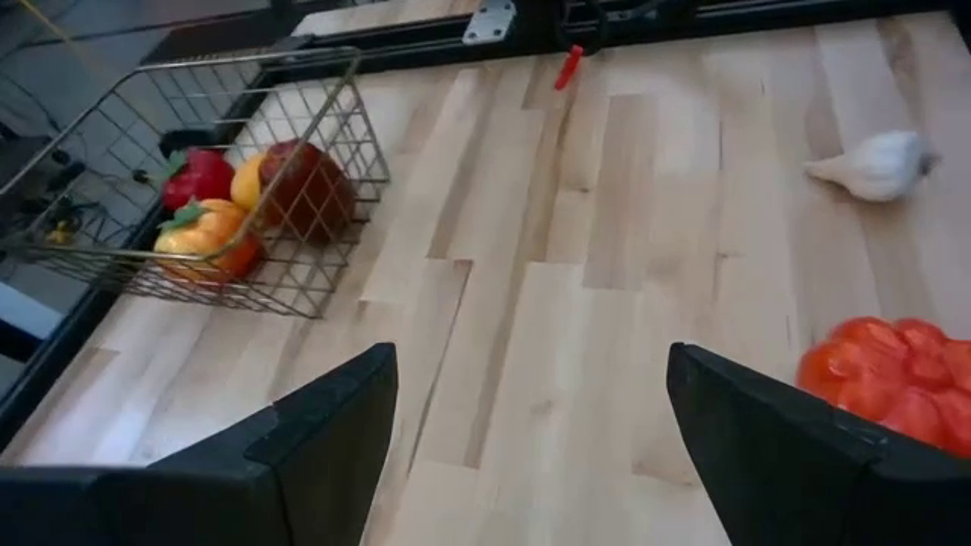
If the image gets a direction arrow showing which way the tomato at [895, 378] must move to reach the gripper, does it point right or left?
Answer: left
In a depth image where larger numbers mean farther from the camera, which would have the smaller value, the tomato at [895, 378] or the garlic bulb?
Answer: the tomato
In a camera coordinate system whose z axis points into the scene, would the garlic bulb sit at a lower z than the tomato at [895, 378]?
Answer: no
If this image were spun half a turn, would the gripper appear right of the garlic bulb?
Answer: yes
